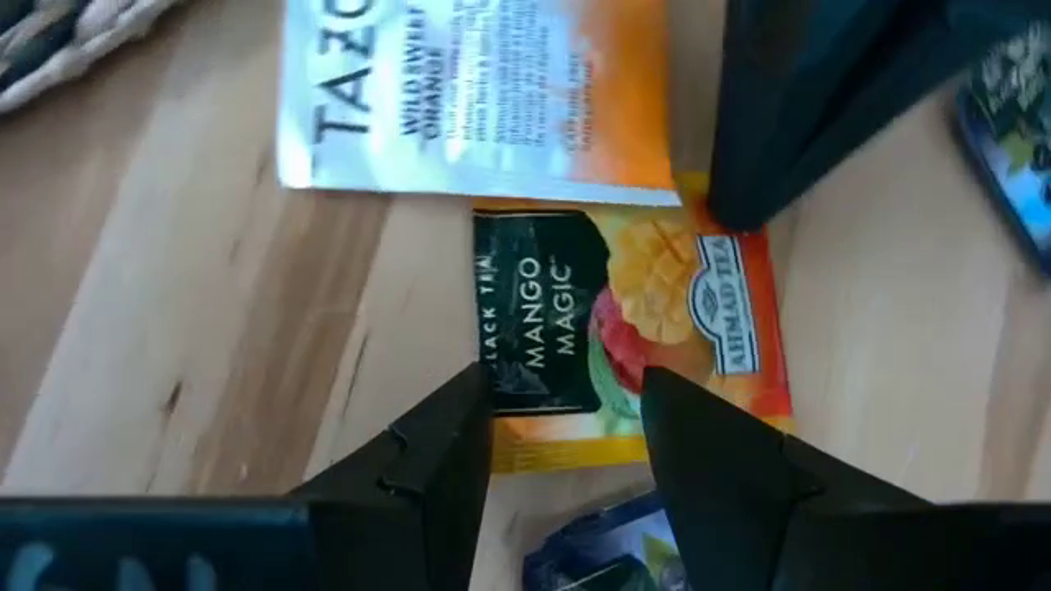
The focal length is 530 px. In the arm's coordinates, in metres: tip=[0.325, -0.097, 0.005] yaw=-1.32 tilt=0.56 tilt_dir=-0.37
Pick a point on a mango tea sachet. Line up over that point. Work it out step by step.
Mango tea sachet: pixel (633, 320)
Where the gripper would land: (577, 393)
Gap right in the picture ≈ 0.013 m
Gap up in the picture ≈ 0.015 m
Picture right, in the arm's axes = (cos(yaw), sin(yaw)) = (cos(-1.32), sin(-1.32)) = (0.248, -0.969)
Picture up, in the arm's axes = (-sin(yaw), cos(yaw)) = (0.969, 0.248)
Move = gap right × picture right + gap up × picture up = 0.013 × (0.248, -0.969) + 0.015 × (0.969, 0.248) = (0.018, -0.009) m
Target = tip + move = (0.325, -0.097) + (0.018, -0.009) = (0.343, -0.106) m
Length of the move = √(0.018² + (-0.009)²) = 0.02012 m
Lined up already (within 0.02 m)? 0.02012 ≥ 0.02, so no
